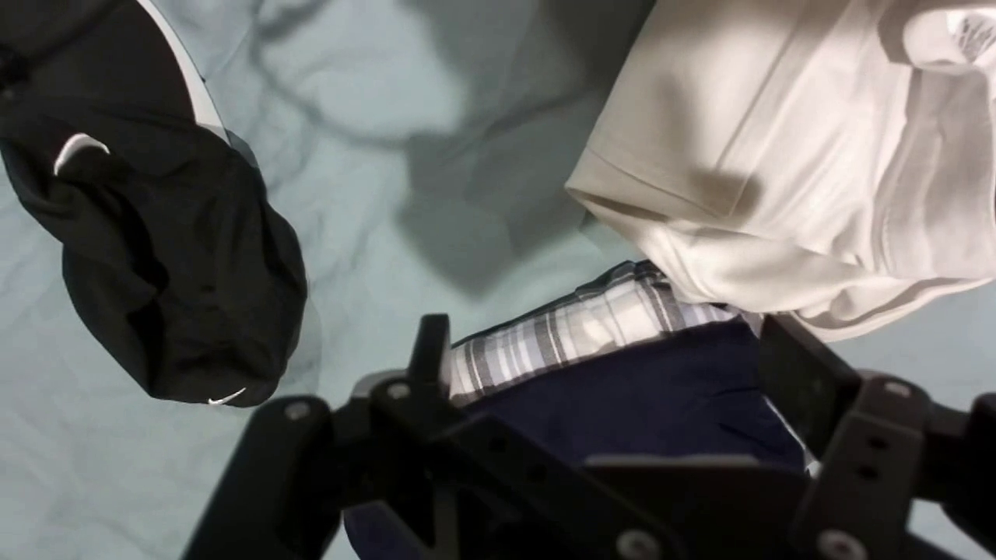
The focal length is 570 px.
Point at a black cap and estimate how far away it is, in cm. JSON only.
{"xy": [179, 265], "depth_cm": 34.0}
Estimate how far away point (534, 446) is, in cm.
9.2
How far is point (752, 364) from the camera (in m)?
0.32
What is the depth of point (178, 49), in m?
0.32
